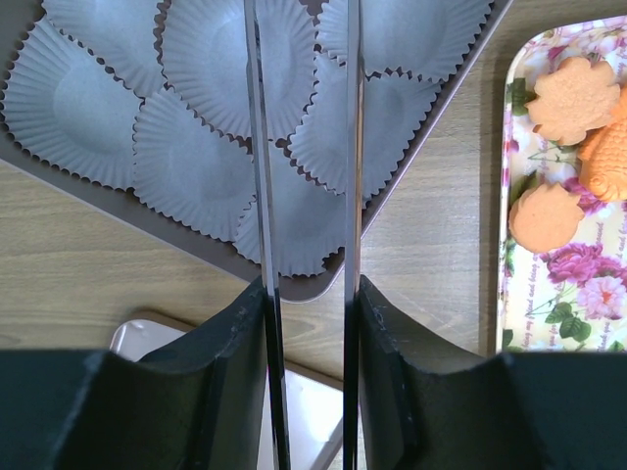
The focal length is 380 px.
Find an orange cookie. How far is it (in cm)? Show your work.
Pixel: (575, 102)
Edge pixels: (554, 72), (592, 128)
Apparent size = √((592 − 554)² + (128 − 72)²) = 68 px
Actual size ≈ 3.6 cm
Distance from the camera = focal length × actual size ÷ apparent size = 380 × 3.6 ÷ 68 = 20.1 cm
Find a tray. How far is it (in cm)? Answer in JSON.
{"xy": [119, 205], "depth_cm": 19.3}
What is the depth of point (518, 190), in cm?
22.6
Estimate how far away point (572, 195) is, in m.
0.212
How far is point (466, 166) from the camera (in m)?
0.226
